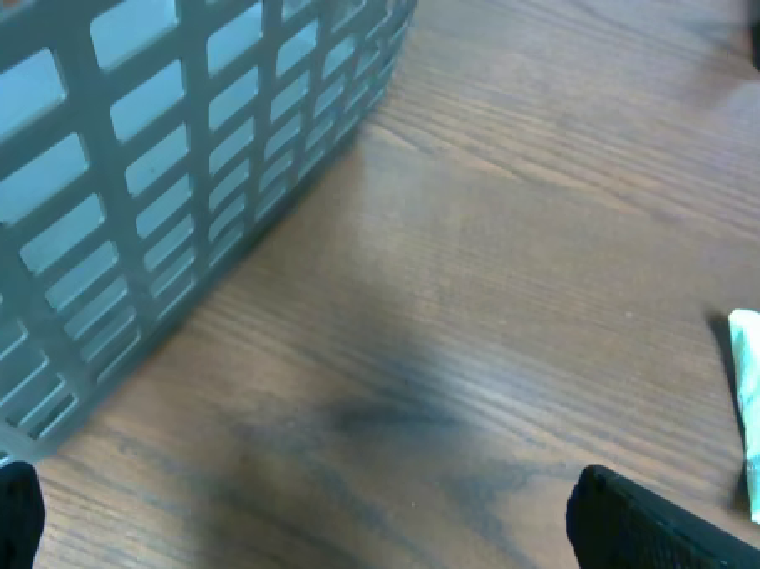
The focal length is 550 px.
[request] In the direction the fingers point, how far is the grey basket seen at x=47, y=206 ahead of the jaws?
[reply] about 6.1 centimeters
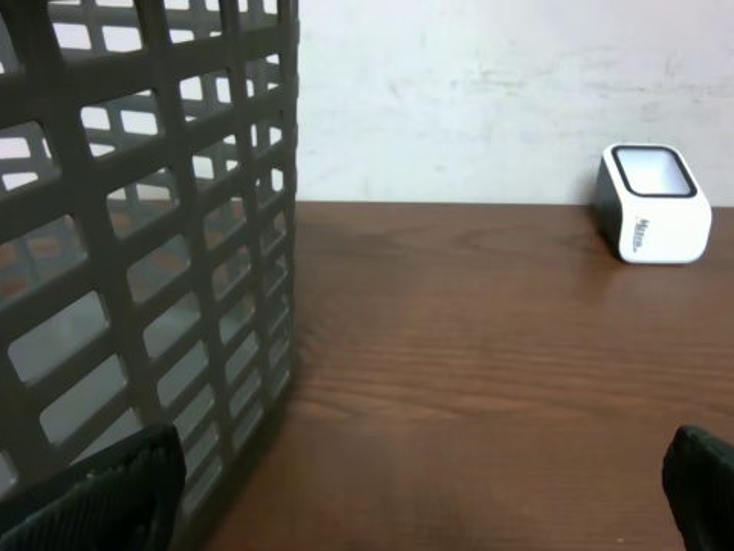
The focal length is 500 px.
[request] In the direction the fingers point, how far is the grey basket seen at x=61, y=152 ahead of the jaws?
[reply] about 4.4 centimeters
